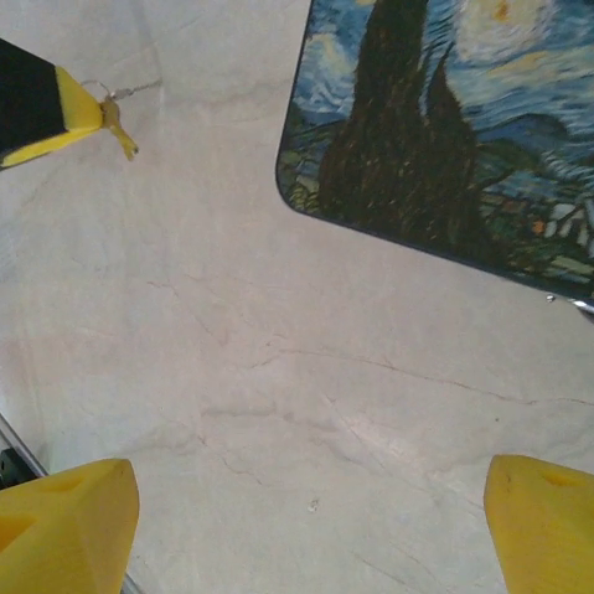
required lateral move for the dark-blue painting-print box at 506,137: Right.
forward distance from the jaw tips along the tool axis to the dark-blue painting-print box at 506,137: 5 centimeters.
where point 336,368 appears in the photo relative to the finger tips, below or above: Above.
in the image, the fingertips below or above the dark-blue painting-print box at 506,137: Below.
